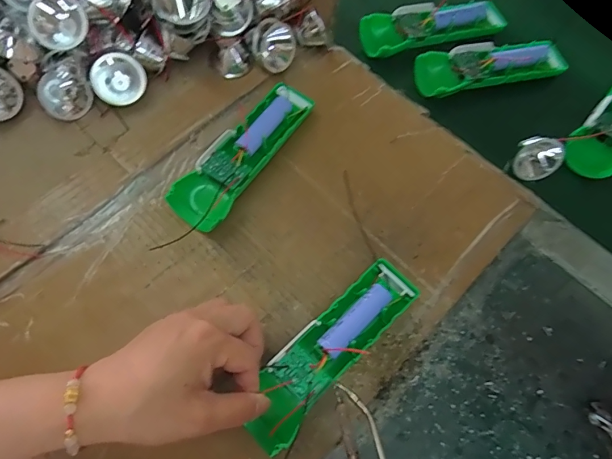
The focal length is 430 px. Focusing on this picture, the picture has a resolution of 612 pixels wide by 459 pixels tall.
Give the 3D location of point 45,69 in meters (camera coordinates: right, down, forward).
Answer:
(-0.220, -0.135, 0.367)

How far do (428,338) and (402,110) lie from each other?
0.699 feet

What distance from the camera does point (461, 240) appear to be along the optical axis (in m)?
0.371

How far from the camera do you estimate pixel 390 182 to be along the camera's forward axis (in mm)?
392

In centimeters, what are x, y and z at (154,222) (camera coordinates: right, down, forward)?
(-12.9, -0.6, 37.0)

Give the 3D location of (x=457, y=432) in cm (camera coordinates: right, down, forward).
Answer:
(11.2, 15.0, 32.2)

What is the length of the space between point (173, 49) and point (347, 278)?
0.258 m

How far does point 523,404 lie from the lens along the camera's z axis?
0.330 m

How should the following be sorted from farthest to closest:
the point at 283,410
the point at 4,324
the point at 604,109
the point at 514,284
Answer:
1. the point at 604,109
2. the point at 514,284
3. the point at 4,324
4. the point at 283,410

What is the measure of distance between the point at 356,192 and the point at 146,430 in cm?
24.6

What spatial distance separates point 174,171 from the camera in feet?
1.263

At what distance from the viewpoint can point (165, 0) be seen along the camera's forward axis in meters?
0.366

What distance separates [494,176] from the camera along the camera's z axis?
1.278 ft

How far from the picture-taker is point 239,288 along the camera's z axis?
0.353 metres

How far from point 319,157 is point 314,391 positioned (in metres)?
0.201

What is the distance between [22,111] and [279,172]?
234 millimetres

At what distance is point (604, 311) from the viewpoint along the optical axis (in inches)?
13.86

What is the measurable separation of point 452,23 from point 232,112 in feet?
0.796

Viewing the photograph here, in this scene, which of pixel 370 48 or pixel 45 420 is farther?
pixel 370 48

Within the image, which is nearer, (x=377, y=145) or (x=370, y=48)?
(x=377, y=145)

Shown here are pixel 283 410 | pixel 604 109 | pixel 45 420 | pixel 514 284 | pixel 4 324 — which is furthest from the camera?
pixel 604 109

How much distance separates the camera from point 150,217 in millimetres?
371

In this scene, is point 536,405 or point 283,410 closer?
point 283,410
